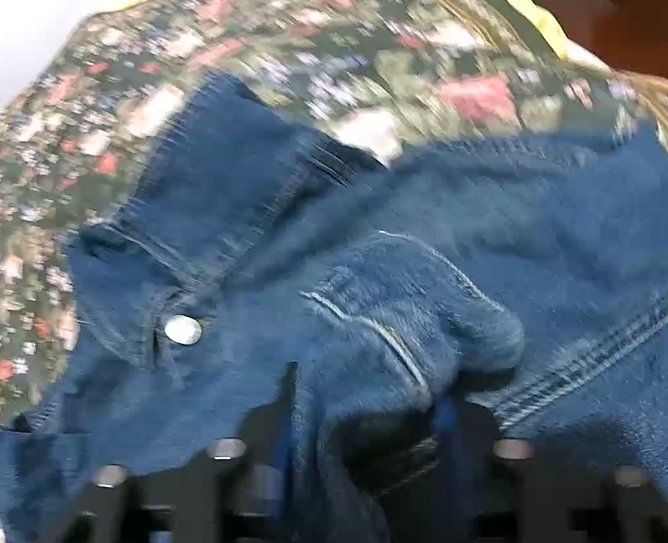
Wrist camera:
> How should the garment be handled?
Grip a fold of the cloth firmly and lift it slowly so it doesn't slip or snag.
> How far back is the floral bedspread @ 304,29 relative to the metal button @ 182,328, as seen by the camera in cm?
8.0 cm.
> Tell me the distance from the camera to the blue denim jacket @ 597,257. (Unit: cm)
13.5 cm.
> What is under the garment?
A floral fabric
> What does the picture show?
A black gripper is at a bunched-up blue denim garment lying on a green floral fabric.
